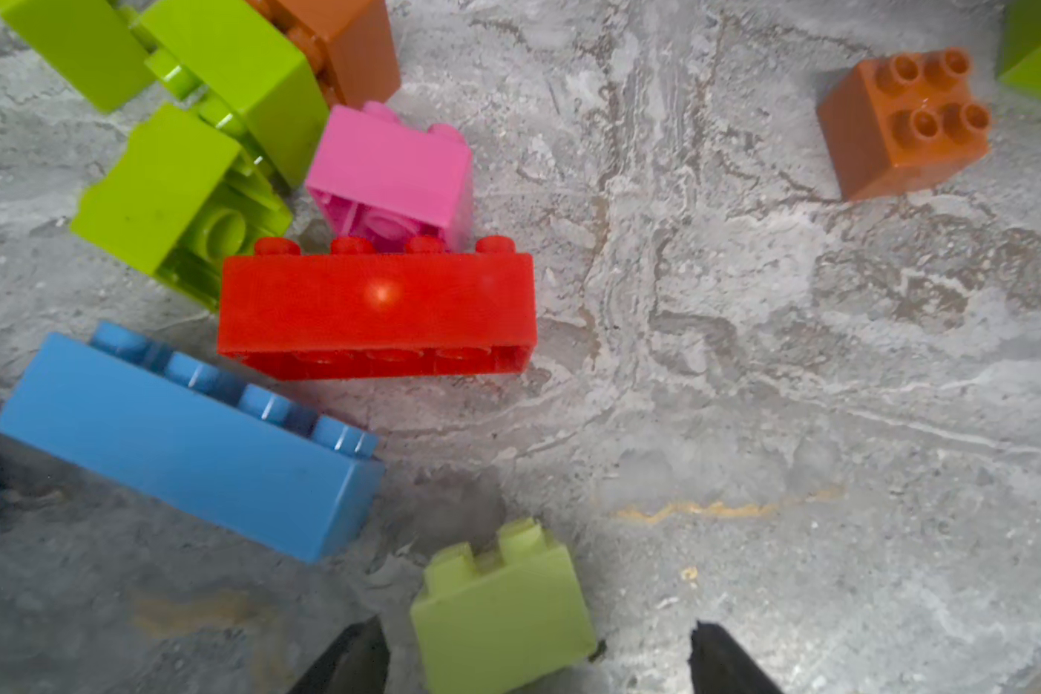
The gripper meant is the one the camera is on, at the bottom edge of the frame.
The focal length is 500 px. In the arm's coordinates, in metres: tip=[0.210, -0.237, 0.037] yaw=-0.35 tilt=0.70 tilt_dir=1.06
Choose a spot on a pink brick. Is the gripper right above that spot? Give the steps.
Pink brick: pixel (391, 176)
Where the gripper would land: (533, 646)
Error right in the image ~ -0.032 m
Error up in the image ~ 0.091 m
Image right, in the arm's axes = (cos(yaw), sin(yaw)) = (cos(-0.35), sin(-0.35)) = (0.939, -0.343)
Image up, in the arm's axes = (-sin(yaw), cos(yaw)) = (0.343, 0.939)
Move = error right * image right + error up * image up = -0.032 * (0.939, -0.343) + 0.091 * (0.343, 0.939) = (0.001, 0.096) m
Target = tip + move = (0.210, -0.237) + (0.001, 0.096) = (0.211, -0.141) m
Distance to move = sqrt(0.001**2 + 0.096**2) = 0.096 m
Lined up (within 0.02 m)? 0.096 >= 0.02, so no
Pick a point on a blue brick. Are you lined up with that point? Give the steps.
Blue brick: pixel (119, 404)
Where the gripper would land: (533, 646)
Error right in the image ~ -0.080 m
Error up in the image ~ 0.043 m
Image right, in the arm's axes = (cos(yaw), sin(yaw)) = (cos(-0.35), sin(-0.35)) = (0.939, -0.343)
Image up, in the arm's axes = (-sin(yaw), cos(yaw)) = (0.343, 0.939)
Move = error right * image right + error up * image up = -0.080 * (0.939, -0.343) + 0.043 * (0.343, 0.939) = (-0.060, 0.068) m
Target = tip + move = (0.210, -0.237) + (-0.060, 0.068) = (0.150, -0.169) m
Distance to move = sqrt((-0.060)**2 + 0.068**2) = 0.091 m
Lined up (within 0.02 m)? 0.091 >= 0.02, so no
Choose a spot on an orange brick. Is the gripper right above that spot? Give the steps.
Orange brick: pixel (905, 123)
Where the gripper would land: (533, 646)
Error right in the image ~ 0.104 m
Error up in the image ~ 0.120 m
Image right, in the arm's axes = (cos(yaw), sin(yaw)) = (cos(-0.35), sin(-0.35)) = (0.939, -0.343)
Image up, in the arm's axes = (-sin(yaw), cos(yaw)) = (0.343, 0.939)
Move = error right * image right + error up * image up = 0.104 * (0.939, -0.343) + 0.120 * (0.343, 0.939) = (0.139, 0.077) m
Target = tip + move = (0.210, -0.237) + (0.139, 0.077) = (0.349, -0.160) m
Distance to move = sqrt(0.139**2 + 0.077**2) = 0.159 m
Lined up (within 0.02 m)? 0.159 >= 0.02, so no
